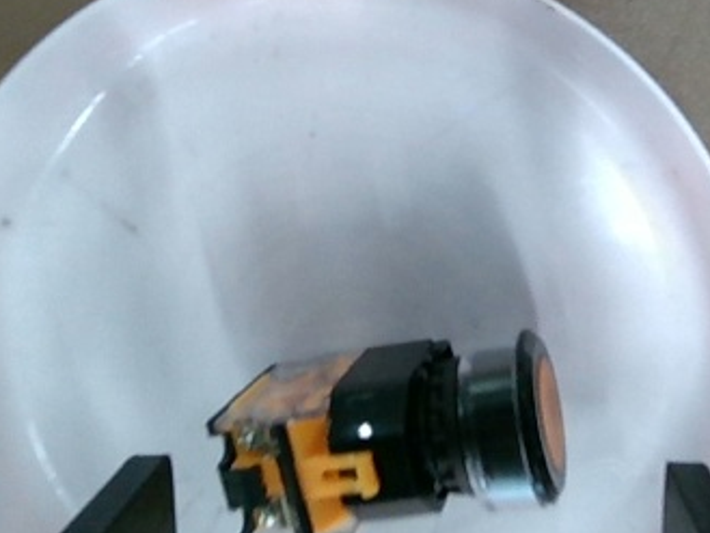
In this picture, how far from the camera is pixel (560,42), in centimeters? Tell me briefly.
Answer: Its depth is about 17.0 centimetres.
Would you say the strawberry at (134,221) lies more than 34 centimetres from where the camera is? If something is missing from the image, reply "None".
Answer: None
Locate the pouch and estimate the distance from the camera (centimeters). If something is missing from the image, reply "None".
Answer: None
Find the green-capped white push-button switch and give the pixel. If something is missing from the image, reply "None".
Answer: None
